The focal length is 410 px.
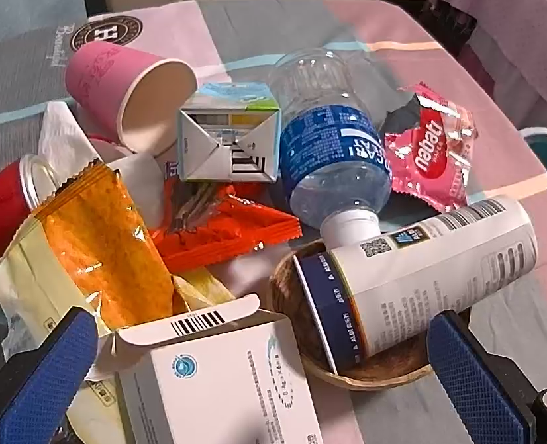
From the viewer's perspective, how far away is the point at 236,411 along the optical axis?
5.72 inches

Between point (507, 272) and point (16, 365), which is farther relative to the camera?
point (507, 272)

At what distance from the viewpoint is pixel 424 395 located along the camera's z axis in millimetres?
196

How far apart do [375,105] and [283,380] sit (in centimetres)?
25.4

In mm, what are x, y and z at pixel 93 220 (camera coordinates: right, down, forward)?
(-81, 0, 170)

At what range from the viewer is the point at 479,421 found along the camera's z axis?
7.8 centimetres

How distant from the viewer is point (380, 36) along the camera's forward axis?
41.1 cm

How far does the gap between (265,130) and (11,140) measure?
9.38 inches

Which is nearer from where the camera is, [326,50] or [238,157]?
[238,157]

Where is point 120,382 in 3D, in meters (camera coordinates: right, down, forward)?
(-0.063, 0.068, 0.152)

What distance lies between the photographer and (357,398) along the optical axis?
0.195 m

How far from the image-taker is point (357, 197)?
0.708 feet

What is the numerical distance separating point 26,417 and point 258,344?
0.103m

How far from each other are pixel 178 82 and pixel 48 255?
6.57 inches

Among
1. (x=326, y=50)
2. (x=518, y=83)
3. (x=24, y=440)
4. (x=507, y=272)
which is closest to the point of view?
(x=24, y=440)

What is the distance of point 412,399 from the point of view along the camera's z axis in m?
0.195

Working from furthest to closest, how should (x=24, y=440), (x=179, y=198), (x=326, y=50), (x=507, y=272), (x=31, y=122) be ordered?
(x=326, y=50) > (x=31, y=122) > (x=179, y=198) > (x=507, y=272) > (x=24, y=440)

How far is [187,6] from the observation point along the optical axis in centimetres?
42.3

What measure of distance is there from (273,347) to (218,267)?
0.278ft

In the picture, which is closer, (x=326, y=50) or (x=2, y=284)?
(x=2, y=284)

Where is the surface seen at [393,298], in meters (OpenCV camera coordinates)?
(0.048, 0.031, 0.157)

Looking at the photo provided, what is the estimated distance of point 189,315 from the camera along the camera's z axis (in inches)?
5.95

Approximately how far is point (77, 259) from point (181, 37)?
0.303 meters
